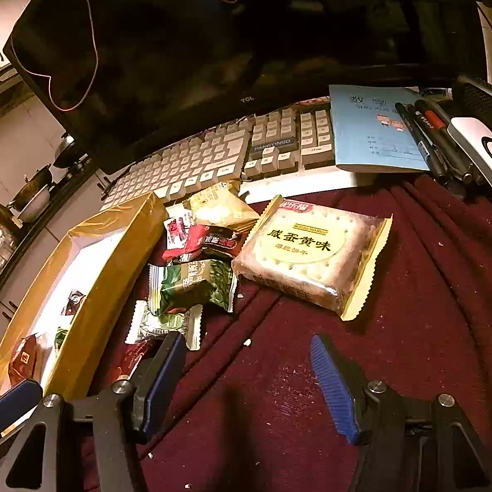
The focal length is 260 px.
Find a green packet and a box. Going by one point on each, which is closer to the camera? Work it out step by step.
Green packet: at (177, 287), depth ≈ 15.9 cm
Box: at (80, 259), depth ≈ 34.6 cm
Depths: 15.9 < 34.6
Closer to the camera: green packet
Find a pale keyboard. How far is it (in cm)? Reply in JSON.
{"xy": [293, 139], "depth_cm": 25.2}
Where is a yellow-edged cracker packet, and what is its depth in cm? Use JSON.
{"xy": [309, 251], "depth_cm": 15.0}
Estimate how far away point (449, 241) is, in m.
0.124
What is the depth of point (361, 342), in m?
0.119
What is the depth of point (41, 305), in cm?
29.9
